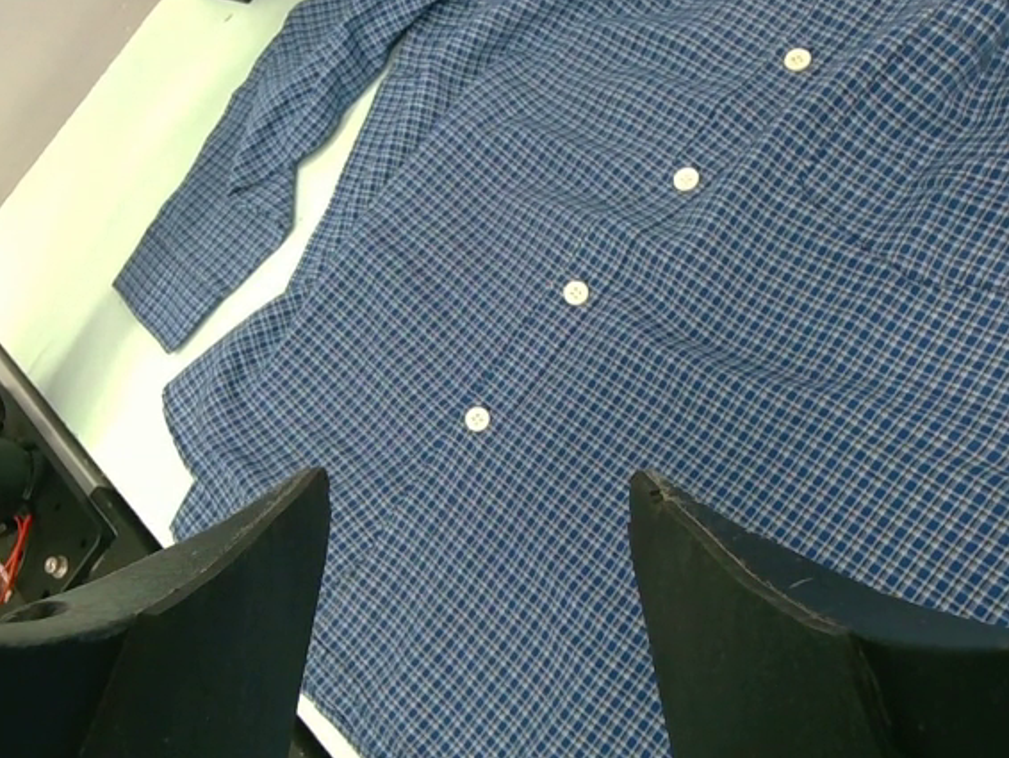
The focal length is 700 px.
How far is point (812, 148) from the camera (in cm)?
32.6
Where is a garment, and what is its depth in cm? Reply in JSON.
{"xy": [797, 239], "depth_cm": 32.5}
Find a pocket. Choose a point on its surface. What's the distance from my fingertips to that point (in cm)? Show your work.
Where the fingertips would meet: pixel (476, 485), depth ≈ 14.9 cm
Pocket: pixel (924, 147), depth ≈ 31.6 cm
Ahead = object depth - fingertip depth = 31.6 - 14.9 = 16.7 cm
Right of the fingertips ≈ 20.4 cm
Down from the fingertips ≈ -13.5 cm
Distance = √(ahead² + right² + down²) = √(16.7² + 20.4² + (-13.5)²) = 29.6 cm
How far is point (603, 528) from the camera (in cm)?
32.0
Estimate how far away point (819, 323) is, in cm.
31.0
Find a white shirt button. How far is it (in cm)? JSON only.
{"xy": [476, 418], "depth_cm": 36.6}
